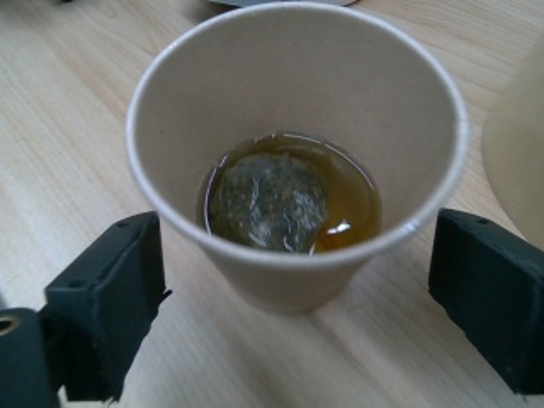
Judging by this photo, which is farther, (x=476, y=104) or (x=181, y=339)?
(x=476, y=104)

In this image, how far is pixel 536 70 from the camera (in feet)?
0.45

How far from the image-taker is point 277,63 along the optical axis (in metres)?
0.10

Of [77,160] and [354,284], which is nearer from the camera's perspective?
[354,284]

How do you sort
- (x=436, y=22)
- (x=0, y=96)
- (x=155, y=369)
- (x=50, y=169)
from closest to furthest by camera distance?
(x=155, y=369)
(x=50, y=169)
(x=0, y=96)
(x=436, y=22)

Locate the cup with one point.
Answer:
(293, 160)

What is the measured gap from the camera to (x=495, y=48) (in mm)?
210

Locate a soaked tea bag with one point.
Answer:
[271, 203]

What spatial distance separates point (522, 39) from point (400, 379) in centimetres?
20.3

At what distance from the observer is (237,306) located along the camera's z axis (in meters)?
0.14

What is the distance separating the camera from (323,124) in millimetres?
117

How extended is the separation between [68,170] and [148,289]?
0.12 metres

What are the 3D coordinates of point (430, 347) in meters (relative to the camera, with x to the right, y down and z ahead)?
(0.058, 0.052, 0.134)

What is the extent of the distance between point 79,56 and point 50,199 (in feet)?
0.32

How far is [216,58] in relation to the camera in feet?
0.30

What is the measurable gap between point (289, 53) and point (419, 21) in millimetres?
169

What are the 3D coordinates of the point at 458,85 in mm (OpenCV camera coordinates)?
(99, -63, 196)

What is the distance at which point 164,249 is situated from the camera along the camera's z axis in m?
0.15

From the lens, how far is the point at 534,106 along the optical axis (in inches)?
5.32
